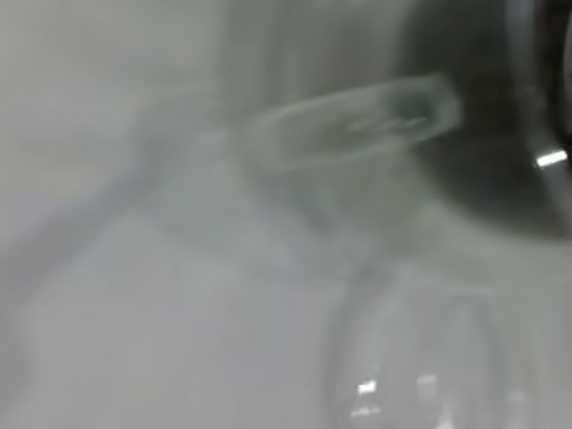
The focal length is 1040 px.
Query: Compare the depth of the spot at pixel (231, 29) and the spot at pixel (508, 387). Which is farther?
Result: spot at pixel (508, 387)
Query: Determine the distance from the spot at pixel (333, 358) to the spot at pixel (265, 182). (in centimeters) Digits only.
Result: 5.2
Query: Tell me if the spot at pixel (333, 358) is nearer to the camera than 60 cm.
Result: yes
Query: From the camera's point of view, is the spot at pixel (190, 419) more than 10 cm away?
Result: yes
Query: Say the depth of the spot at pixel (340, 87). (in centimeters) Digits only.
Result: 28.6
